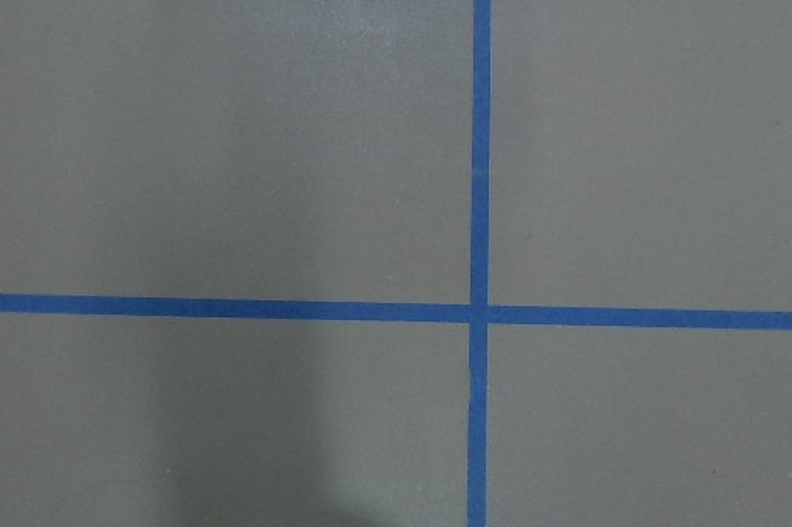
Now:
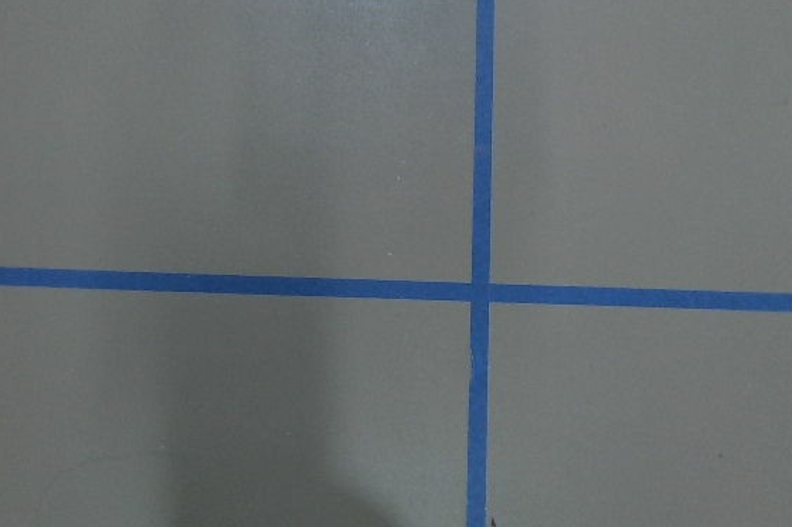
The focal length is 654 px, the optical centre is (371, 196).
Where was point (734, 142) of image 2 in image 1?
[728, 163]
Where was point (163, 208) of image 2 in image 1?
[164, 233]
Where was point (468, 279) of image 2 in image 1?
[466, 301]
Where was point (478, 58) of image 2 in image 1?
[475, 82]
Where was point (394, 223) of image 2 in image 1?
[393, 246]
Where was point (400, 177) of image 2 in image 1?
[399, 201]
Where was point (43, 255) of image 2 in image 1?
[44, 281]
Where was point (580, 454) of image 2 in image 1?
[578, 472]
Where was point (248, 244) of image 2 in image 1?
[249, 268]
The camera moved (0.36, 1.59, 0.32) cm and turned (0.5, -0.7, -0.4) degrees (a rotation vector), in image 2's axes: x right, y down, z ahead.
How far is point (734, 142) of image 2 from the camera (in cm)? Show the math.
Match in image 1: (728, 163)
Lens distortion: small
Without the rotation = (728, 163) rotated by (-0.5, 0.7, 0.4) degrees = (739, 171)
Disparity in y = 171 - 142 = 29 px
Pixels from centre = 171 - 196 = -25 px
Depth = (focal length * move down - pixels from centre * move ahead) / disparity = (654 * 1.59 - (-25) * 0.32) / 29 = (1039.86 - (-8)) / 29 = 1047.86 / 29 = 36.1 cm
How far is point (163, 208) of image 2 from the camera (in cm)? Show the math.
Match in image 1: (164, 233)
Lens distortion: small
Without the rotation = (164, 233) rotated by (-0.5, 0.7, 0.4) degrees = (172, 237)
Disparity in y = 237 - 208 = 29 px
Pixels from centre = 237 - 196 = 41 px
Depth = (focal length * move down - pixels from centre * move ahead) / disparity = (654 * 1.59 - 41 * 0.32) / 29 = (1039.86 - 13.12) / 29 = 1026.74 / 29 = 35.4 cm
